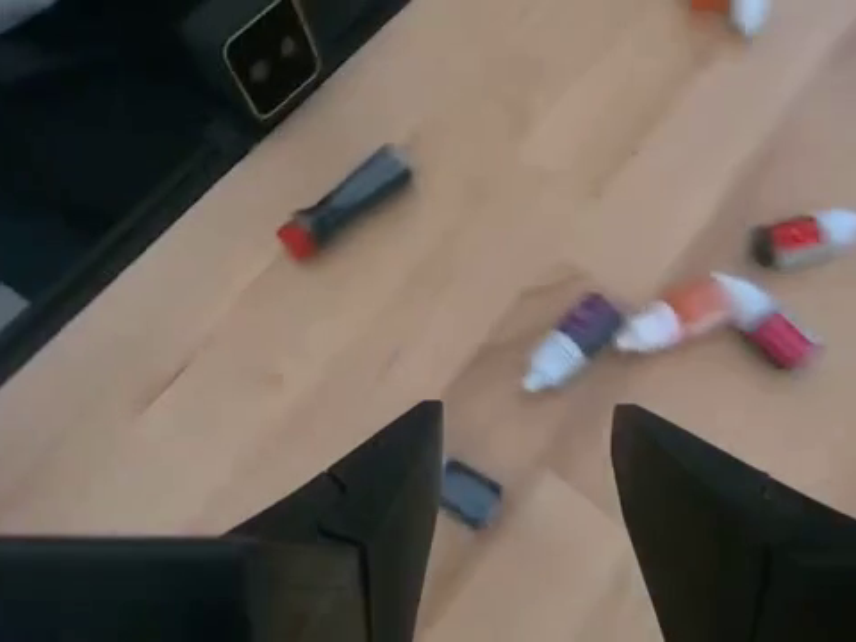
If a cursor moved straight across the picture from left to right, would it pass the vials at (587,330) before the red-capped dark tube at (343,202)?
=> no
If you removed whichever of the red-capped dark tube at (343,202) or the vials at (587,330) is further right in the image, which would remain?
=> the red-capped dark tube
